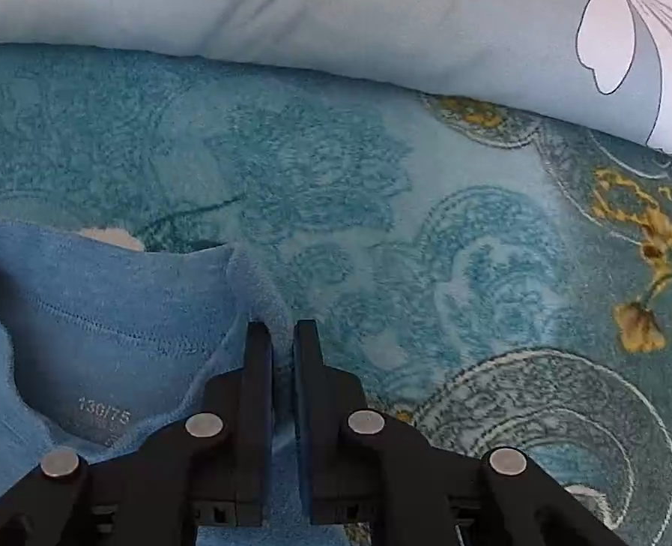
From the viewpoint of this photo, point column 276, row 262 is 0.17 m away.
Point column 36, row 278 and point column 159, row 157 are 0.08 m apart.
Subtracting the depth of point column 171, row 451 from that of point column 258, row 121 gives 0.13 m.
